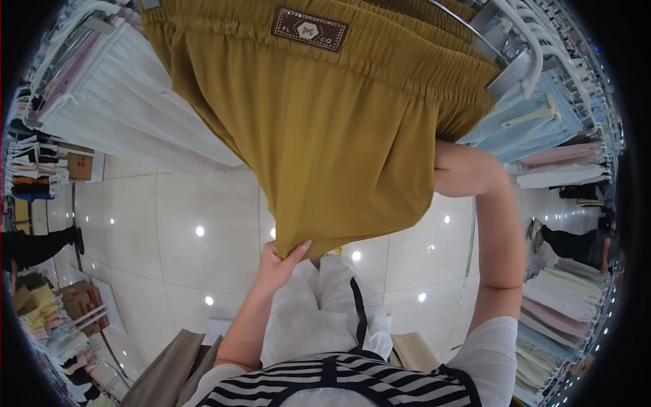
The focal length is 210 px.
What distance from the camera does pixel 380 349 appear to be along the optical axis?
0.403 meters

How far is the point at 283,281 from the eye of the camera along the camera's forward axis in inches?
12.42

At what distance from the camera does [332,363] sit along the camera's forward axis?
24.0cm

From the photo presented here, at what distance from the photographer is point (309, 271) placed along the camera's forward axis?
3.185 feet

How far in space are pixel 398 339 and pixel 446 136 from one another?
0.993 m

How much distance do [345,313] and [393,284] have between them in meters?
0.903

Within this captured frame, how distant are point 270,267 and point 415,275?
1248 millimetres

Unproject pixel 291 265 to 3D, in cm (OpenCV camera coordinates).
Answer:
(-3.4, 9.6, 31.7)

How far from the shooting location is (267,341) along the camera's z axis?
1.488ft

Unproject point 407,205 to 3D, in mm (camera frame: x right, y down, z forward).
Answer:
(103, 1, 213)

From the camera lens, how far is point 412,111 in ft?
0.441

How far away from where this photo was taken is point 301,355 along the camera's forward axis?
1.198ft

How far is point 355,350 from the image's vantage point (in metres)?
0.368

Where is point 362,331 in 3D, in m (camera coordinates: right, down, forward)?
(0.119, 0.309, 0.432)

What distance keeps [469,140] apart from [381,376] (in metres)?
0.575

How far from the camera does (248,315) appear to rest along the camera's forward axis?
308mm
